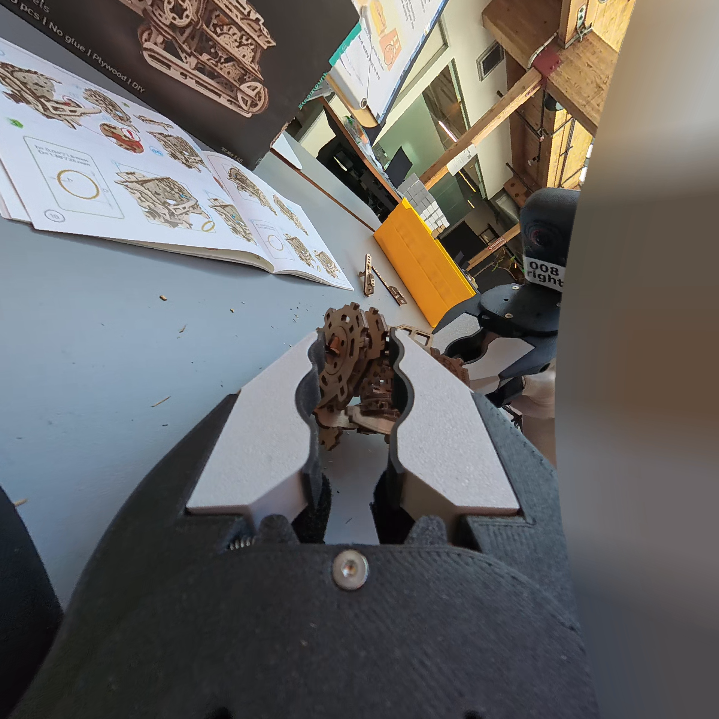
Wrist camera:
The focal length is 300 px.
Nearer to camera: the spot at pixel x=431, y=550, or the spot at pixel x=61, y=271?
the spot at pixel x=431, y=550

Under 500 mm from the camera, the spot at pixel x=543, y=202? (Y/N)
Y

Which sits closer to the camera, the spot at pixel x=124, y=328 or the spot at pixel x=28, y=95, in this frame?
the spot at pixel x=124, y=328

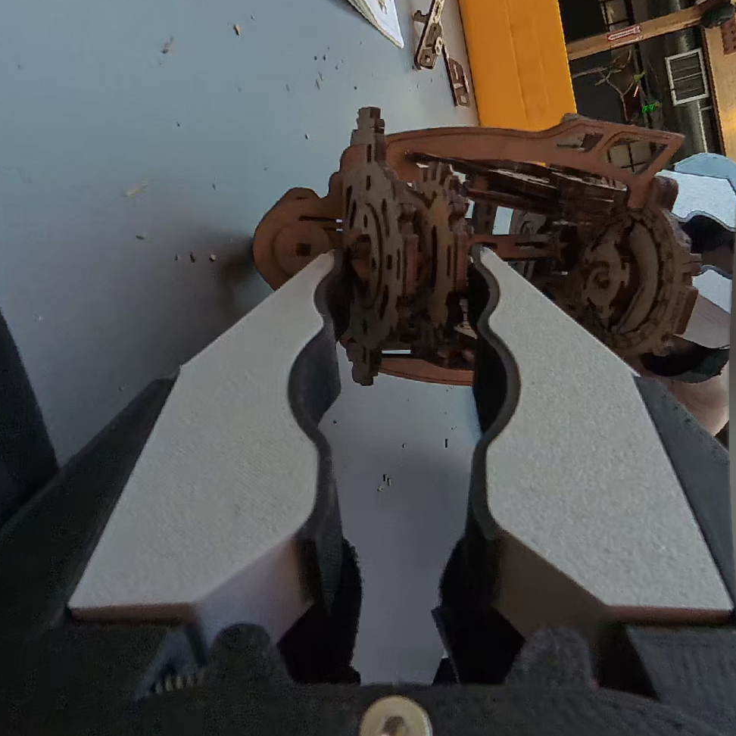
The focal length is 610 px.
Nearer to camera: the spot at pixel x=444, y=70, or the spot at pixel x=498, y=675?
the spot at pixel x=498, y=675

Under 100 mm from the camera, the spot at pixel x=341, y=140? (Y/N)
N

Which sits closer to the camera, the spot at pixel x=4, y=460 or the spot at pixel x=131, y=175, in this frame?
the spot at pixel x=4, y=460

